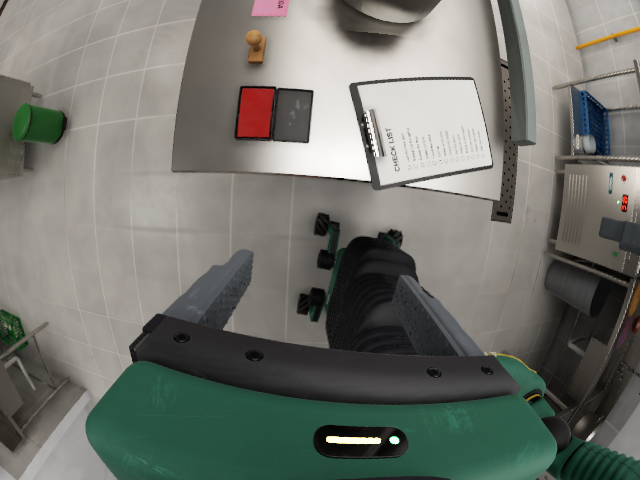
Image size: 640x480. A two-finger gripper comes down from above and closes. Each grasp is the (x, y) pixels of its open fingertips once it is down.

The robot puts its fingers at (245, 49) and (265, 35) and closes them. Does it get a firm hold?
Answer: Yes

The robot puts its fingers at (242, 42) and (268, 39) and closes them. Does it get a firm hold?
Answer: Yes

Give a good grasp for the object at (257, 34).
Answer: [[242, 47], [268, 39]]

